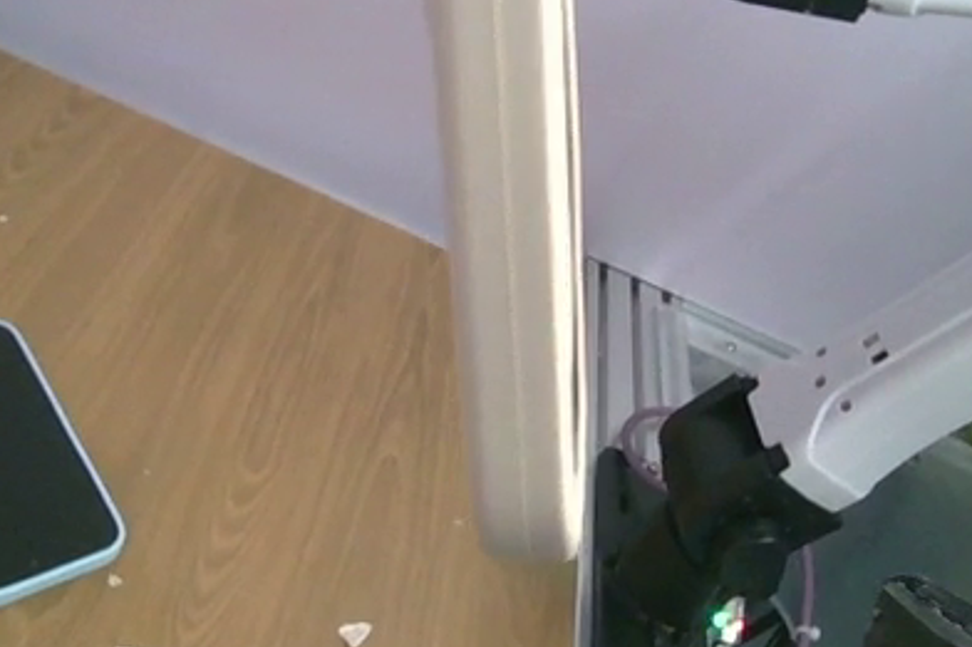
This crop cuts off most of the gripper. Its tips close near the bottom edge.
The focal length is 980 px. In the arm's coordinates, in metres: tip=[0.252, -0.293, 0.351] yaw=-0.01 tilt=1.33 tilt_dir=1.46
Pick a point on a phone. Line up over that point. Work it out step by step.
Phone: pixel (21, 511)
Where the gripper would land: below the image
Error right in the image ≈ -0.061 m
Error up in the image ≈ 0.221 m
Image right, in the arm's axes = (cos(yaw), sin(yaw)) = (cos(-0.01), sin(-0.01)) = (1.000, -0.010)
Image up, in the arm's axes = (-sin(yaw), cos(yaw)) = (0.010, 1.000)
Move = error right × image right + error up × image up = -0.061 × (1.000, -0.010) + 0.221 × (0.010, 1.000) = (-0.059, 0.222) m
New position = tip + move = (0.252, -0.293) + (-0.059, 0.222) = (0.193, -0.071) m
Length of the move = √((-0.059)² + 0.222²) = 0.230 m
Already lined up (within 0.02 m)? 0.230 ≥ 0.02, so no
